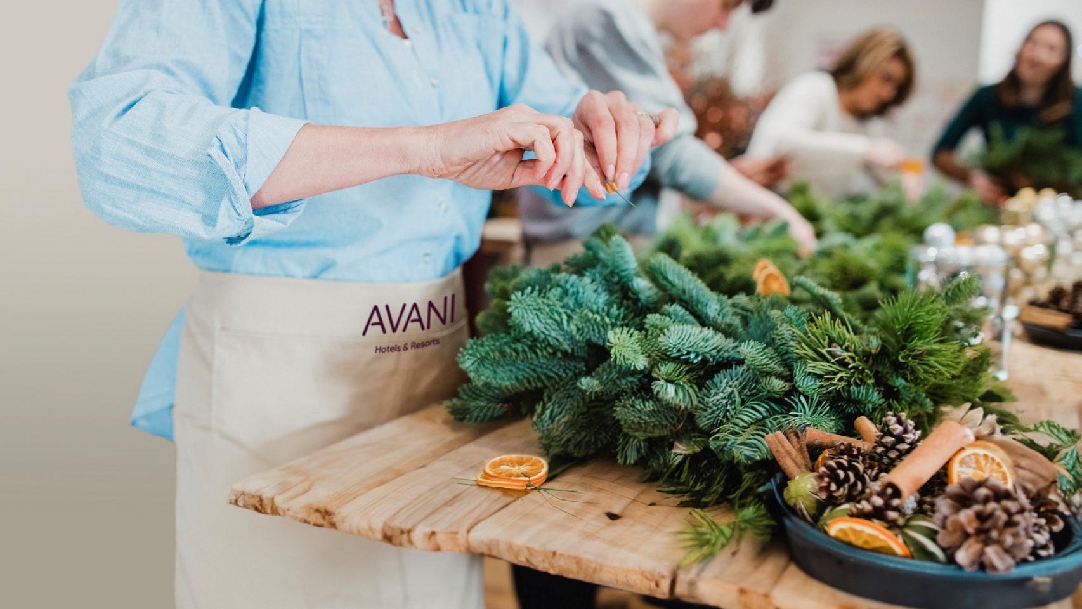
Any idea how wide the cinnamon stick at 928,457 is? Tell me briefly. Answer: I'd say 2.3 cm.
how wide is the pine cone at 987,524, more than 10 cm? (Y/N) Answer: N
the depth at the pine cone at 987,524? Tell me briefly. Answer: About 80.3 cm.
Looking at this picture, how long is the evergreen wreath at 708,368? Tell me briefly. Answer: 45.2 cm, roughly.
how long is the dried orange slice at 867,535
Tell me briefly. Answer: Roughly 6.1 cm.
